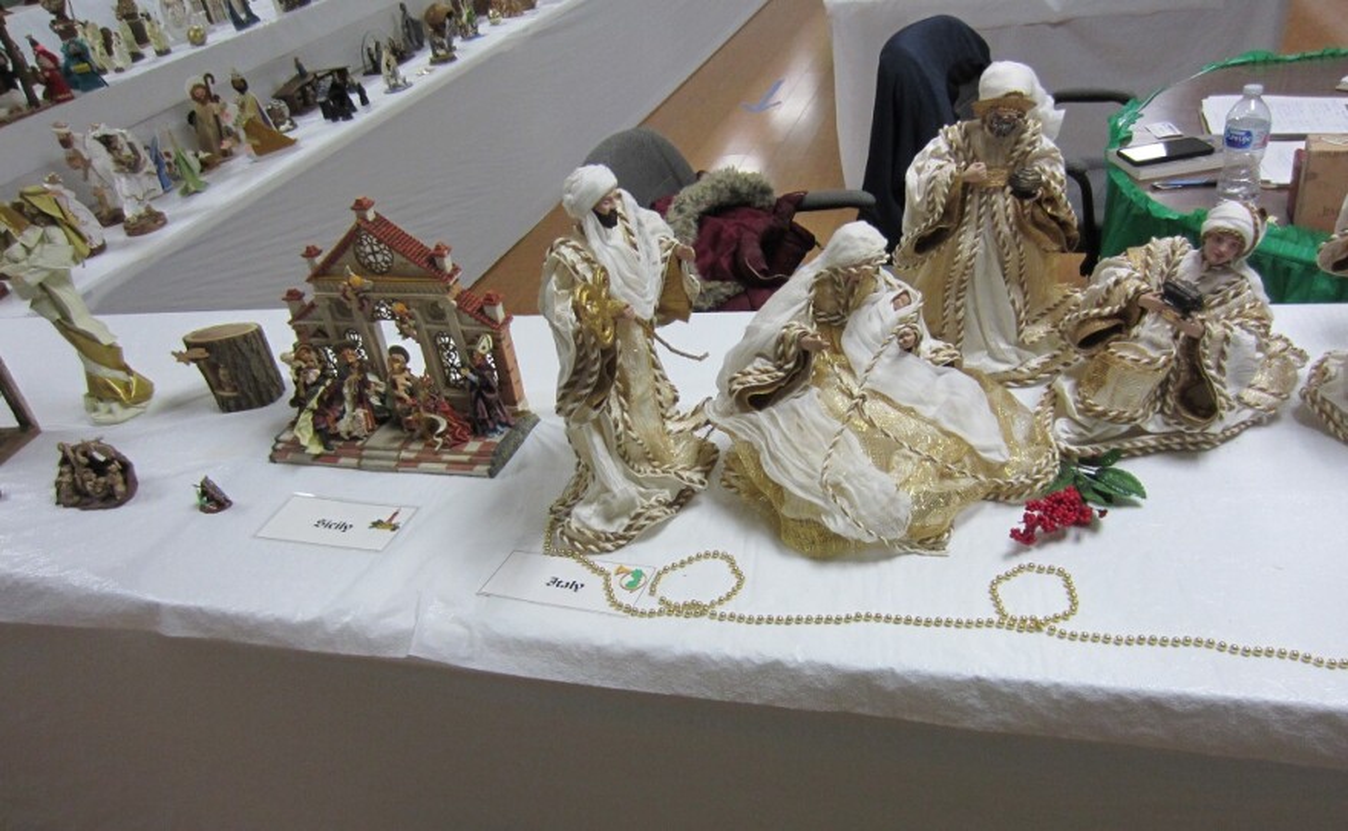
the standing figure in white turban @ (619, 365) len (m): 0.36
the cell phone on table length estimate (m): 0.13
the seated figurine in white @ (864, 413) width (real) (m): 0.27
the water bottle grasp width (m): 0.06
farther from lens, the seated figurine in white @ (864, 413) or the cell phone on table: cell phone on table
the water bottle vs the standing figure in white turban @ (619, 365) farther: water bottle
